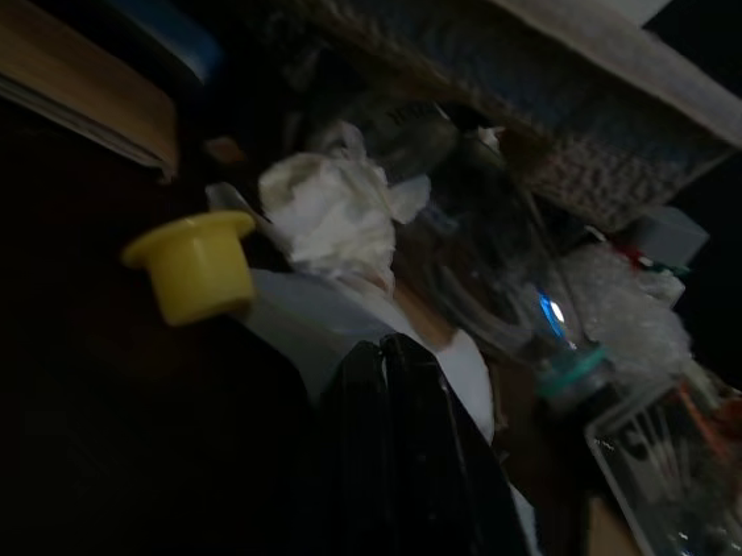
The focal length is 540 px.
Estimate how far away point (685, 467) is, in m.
0.253
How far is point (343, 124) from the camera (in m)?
0.198
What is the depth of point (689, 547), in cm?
22.1
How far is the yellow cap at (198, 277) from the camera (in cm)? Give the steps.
True span ≈ 2.4 cm
Edges: (181, 219), (209, 316)
Span in the image = √((209 - 181)² + (316 - 219)²) = 101 px
Depth = focal length · true span / span in the image = 540 · 2.4 / 101 = 12.8 cm
